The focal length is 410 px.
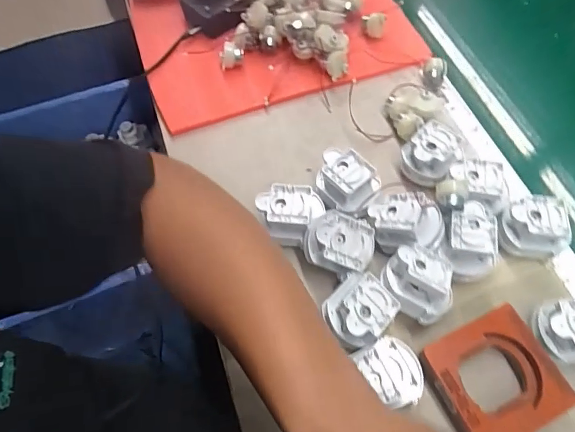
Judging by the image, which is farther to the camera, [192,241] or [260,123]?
[260,123]

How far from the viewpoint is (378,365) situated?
337mm

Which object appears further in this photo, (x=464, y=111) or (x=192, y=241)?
(x=464, y=111)

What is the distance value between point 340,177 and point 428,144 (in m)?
0.109

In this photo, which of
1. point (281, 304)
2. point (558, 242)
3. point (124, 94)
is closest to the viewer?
point (281, 304)

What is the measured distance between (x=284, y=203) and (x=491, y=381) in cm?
26.5

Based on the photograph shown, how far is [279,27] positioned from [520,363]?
0.480 meters

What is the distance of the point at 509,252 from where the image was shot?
0.412 meters

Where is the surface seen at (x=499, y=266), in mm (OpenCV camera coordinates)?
(223, 53, 417)

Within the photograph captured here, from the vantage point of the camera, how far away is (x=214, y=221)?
29.6 cm

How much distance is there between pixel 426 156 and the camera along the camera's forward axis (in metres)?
0.441

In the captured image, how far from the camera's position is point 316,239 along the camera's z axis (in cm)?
40.6

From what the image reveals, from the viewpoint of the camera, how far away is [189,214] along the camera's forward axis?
291 mm

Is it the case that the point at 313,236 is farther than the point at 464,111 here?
No

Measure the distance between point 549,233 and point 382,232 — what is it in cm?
16.1

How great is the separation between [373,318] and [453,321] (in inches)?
3.94

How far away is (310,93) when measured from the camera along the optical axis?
0.555m

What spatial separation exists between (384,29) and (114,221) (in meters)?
0.482

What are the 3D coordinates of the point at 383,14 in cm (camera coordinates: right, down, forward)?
(13.4, -27.9, 58.1)

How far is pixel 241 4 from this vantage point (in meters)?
0.586

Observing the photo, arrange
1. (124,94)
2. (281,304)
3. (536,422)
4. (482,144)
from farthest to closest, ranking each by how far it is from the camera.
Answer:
1. (124,94)
2. (482,144)
3. (536,422)
4. (281,304)

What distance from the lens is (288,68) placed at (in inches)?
22.42

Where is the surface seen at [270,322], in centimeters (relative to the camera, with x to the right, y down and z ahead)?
(-1.0, 6.7, 25.9)
